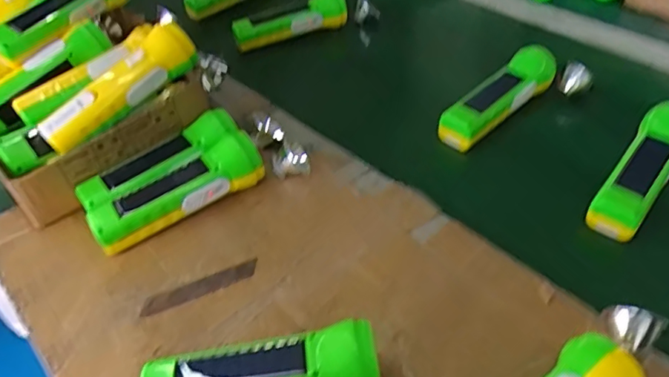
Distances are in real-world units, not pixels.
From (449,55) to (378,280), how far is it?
570 mm

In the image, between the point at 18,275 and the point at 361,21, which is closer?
the point at 18,275

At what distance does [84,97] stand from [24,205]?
0.378 ft

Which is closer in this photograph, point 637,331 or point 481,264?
point 637,331

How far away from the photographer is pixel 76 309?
453 mm

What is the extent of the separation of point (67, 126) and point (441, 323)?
38.6 cm

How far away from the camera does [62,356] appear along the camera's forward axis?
1.354 ft

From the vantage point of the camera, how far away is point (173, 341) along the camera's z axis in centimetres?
41.9

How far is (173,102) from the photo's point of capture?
54.2cm

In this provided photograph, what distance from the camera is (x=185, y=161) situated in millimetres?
526

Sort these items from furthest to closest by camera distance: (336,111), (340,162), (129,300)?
(336,111) > (340,162) > (129,300)

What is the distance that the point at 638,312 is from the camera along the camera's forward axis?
1.235ft

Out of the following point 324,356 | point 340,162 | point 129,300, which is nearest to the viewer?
point 324,356

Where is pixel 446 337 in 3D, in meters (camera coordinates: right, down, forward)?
(0.086, 0.115, 0.410)

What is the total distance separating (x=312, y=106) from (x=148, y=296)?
511 millimetres

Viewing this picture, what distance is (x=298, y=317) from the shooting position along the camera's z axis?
0.431m

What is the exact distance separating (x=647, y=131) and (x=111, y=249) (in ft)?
1.727

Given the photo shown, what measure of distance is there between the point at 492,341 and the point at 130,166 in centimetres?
37.0

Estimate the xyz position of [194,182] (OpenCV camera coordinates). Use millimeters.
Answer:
(-130, -6, 494)

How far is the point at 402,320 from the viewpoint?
42.2cm

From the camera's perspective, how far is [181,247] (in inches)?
19.38

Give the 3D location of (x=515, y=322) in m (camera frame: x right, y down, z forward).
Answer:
(0.140, 0.104, 0.413)
